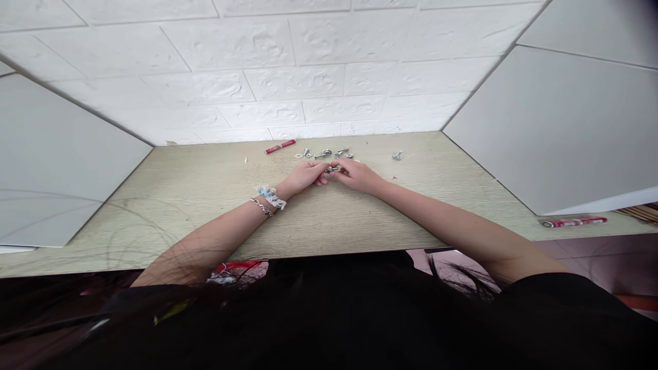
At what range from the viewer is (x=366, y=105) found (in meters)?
0.405

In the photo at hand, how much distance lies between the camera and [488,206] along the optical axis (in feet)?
1.045

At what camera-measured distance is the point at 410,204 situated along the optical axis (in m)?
0.278

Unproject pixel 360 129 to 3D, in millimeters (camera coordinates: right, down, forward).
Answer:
(109, -218, 474)

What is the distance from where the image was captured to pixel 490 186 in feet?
1.154

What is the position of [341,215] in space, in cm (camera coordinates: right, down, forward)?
(3.6, 7.3, 31.2)

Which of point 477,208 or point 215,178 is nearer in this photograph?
point 477,208

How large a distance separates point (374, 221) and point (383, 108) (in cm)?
37.1

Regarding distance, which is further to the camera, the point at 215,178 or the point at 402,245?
the point at 215,178

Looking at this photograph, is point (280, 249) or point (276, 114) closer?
point (280, 249)

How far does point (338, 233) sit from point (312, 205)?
0.087 metres

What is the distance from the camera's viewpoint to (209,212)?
0.329 metres

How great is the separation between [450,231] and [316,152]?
354 millimetres

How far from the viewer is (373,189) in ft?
1.004

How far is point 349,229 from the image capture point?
29.3cm

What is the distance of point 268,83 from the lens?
34.0 centimetres

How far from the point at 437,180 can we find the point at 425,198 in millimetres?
133

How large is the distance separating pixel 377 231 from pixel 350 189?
0.386 ft

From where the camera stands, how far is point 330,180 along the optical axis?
362 millimetres

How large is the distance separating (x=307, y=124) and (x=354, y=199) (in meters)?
0.302

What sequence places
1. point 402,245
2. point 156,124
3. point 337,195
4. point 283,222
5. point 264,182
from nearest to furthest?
1. point 402,245
2. point 283,222
3. point 337,195
4. point 264,182
5. point 156,124

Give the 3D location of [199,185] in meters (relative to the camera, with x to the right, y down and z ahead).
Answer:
(-0.287, -0.002, 0.379)

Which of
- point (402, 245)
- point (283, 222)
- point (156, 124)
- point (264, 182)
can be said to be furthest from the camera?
point (156, 124)
